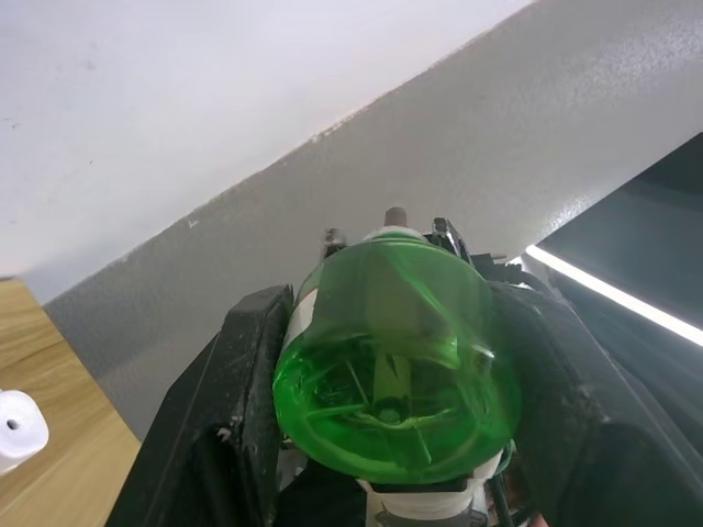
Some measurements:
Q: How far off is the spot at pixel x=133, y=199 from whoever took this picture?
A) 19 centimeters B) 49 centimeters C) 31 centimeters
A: B
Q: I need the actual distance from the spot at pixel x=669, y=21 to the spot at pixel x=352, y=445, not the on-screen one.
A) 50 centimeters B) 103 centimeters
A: B
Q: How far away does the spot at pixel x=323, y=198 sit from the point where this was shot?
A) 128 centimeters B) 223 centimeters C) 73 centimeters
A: C
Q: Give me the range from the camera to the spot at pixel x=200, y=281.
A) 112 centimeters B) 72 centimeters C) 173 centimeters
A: B
